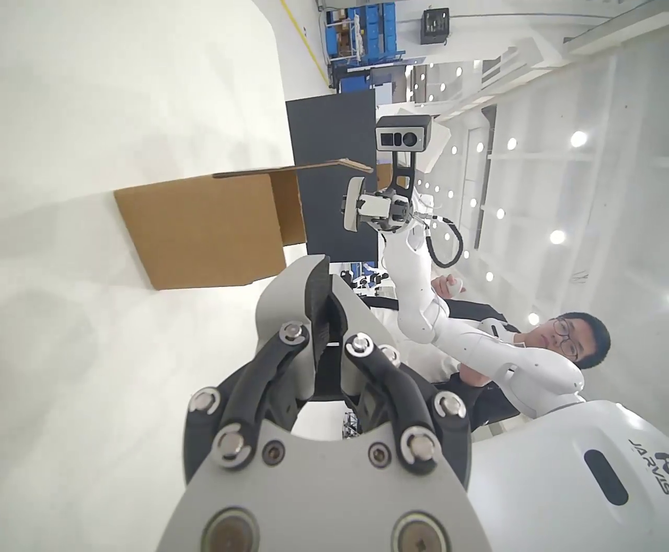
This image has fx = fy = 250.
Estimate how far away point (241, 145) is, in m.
0.355
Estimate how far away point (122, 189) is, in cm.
17.1
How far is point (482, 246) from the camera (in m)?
6.992
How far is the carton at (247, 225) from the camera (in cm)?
17.4
